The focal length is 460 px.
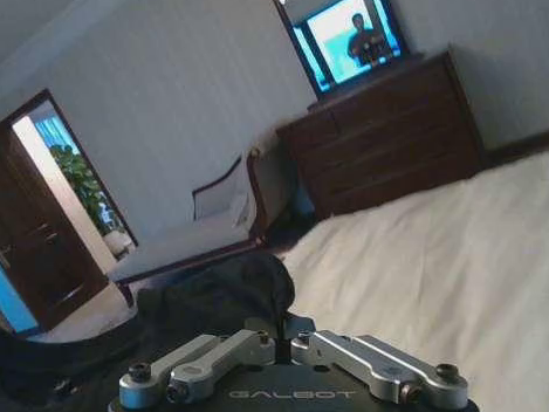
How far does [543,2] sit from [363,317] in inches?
107.07

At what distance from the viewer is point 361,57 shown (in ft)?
10.60

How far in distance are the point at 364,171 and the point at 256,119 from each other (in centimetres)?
106.6

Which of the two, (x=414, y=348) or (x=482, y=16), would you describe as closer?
(x=414, y=348)

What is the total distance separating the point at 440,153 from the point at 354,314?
6.953ft

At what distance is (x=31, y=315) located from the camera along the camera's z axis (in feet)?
14.49

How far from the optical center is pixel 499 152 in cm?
319.1

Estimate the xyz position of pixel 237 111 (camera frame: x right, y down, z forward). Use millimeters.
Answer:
(-305, -759, 3719)

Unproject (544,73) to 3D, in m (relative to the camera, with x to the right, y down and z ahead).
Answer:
(1.680, -0.827, 2.936)

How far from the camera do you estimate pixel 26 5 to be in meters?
3.33

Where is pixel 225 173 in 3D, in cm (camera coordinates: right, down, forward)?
(-42.6, -27.5, 395.0)

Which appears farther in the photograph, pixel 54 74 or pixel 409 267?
pixel 54 74

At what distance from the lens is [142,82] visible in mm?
3899

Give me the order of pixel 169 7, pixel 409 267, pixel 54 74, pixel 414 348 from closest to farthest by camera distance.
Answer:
pixel 414 348 < pixel 409 267 < pixel 169 7 < pixel 54 74

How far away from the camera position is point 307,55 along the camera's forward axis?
3.33 metres

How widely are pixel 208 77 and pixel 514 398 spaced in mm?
3421

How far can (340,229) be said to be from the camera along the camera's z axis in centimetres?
152.9

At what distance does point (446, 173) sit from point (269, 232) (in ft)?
4.05

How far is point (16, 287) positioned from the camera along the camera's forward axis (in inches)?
172.30

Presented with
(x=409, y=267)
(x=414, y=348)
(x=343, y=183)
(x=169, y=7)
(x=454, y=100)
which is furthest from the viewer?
(x=169, y=7)

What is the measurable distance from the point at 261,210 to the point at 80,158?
220.1 cm

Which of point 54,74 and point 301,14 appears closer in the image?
point 301,14

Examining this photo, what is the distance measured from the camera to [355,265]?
48.63 inches
